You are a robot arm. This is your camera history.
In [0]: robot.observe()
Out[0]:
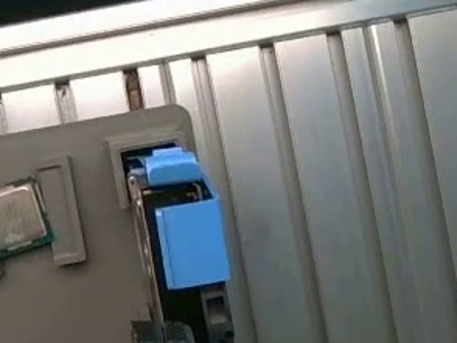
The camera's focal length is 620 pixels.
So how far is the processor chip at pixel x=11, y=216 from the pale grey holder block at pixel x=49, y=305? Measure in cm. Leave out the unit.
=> 6
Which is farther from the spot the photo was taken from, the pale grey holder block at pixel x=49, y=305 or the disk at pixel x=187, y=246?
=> pale grey holder block
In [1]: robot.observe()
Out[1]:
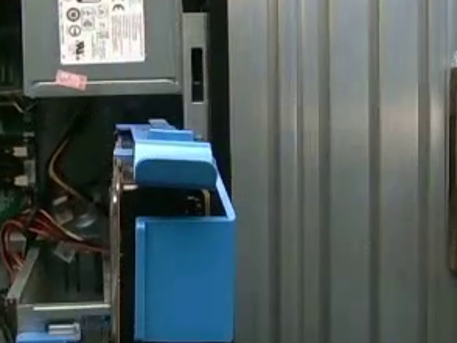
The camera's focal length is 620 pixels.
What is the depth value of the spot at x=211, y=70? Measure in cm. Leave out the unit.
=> 30
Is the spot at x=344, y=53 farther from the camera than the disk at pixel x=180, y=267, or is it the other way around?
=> spot at x=344, y=53
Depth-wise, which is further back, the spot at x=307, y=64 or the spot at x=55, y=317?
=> spot at x=307, y=64
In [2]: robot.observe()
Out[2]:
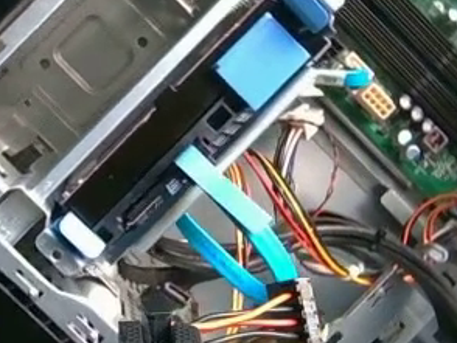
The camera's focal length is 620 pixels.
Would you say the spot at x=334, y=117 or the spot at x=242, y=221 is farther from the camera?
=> spot at x=334, y=117
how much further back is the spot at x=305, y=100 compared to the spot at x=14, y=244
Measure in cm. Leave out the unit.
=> 16
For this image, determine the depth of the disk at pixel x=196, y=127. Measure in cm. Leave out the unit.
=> 21
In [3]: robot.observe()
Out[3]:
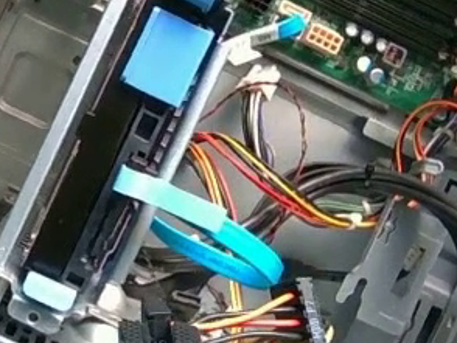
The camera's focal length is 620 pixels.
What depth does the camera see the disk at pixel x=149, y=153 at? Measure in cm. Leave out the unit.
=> 20
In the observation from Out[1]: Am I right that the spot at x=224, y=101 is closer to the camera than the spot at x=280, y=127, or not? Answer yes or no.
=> Yes
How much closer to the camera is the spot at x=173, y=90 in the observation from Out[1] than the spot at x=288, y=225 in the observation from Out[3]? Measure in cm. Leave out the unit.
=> 6
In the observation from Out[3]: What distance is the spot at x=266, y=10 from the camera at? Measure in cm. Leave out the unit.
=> 33
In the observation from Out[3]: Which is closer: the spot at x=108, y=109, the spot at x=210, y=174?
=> spot at x=108, y=109
